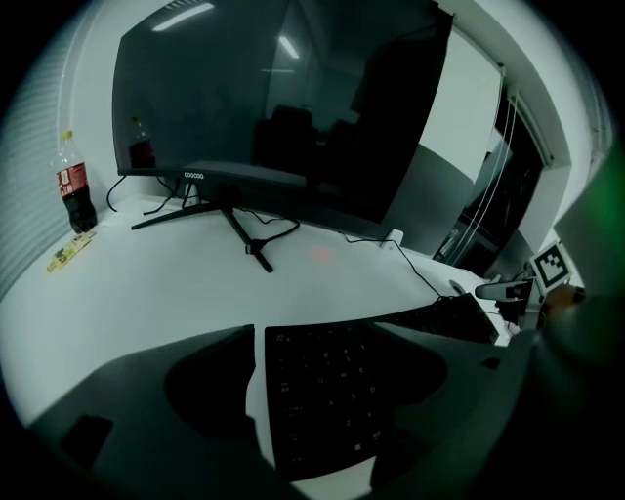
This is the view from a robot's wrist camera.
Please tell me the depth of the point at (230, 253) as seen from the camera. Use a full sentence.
The point at (230, 253) has a depth from the camera of 0.219 m.
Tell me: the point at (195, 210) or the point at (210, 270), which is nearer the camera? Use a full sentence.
In this photo, of the point at (195, 210) and the point at (210, 270), the one closer to the camera is the point at (210, 270).
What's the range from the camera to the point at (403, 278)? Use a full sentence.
The z-distance from the camera to the point at (403, 278) is 0.274 m.
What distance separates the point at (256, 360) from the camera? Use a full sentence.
The camera sees the point at (256, 360) at a depth of 0.114 m.
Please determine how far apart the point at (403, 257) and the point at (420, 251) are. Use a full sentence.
The Euclidean distance from the point at (403, 257) to the point at (420, 251) measures 0.066 m.
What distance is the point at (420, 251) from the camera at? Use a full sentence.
From the lens, the point at (420, 251) is about 0.359 m away.
